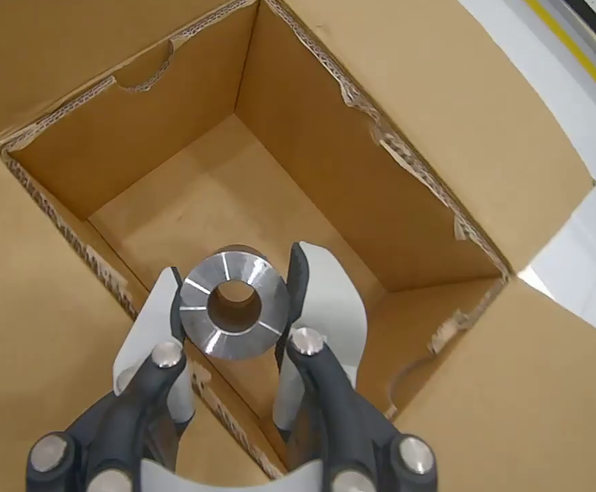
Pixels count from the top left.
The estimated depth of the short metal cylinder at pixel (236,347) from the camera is 10.9 cm.
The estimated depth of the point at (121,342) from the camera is 17.3 cm.
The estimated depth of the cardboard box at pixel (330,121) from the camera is 30.1 cm.
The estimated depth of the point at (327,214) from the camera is 40.0 cm.
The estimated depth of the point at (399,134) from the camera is 26.9 cm.
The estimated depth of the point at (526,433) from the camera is 21.6 cm.
